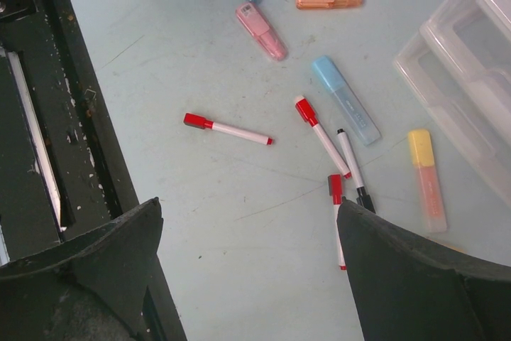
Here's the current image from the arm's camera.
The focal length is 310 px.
(1) Moving the red-capped marker located at (303, 106) toward the red marker located at (196, 121): is that a move to the left or to the right in this view? Format: JSON
Solution: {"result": "left"}
(2) Would advancing the gripper 80 millimeters along its pointing direction leave the fingertips short of the point level with the red-capped marker located at (303, 106)? Format: JSON
Solution: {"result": true}
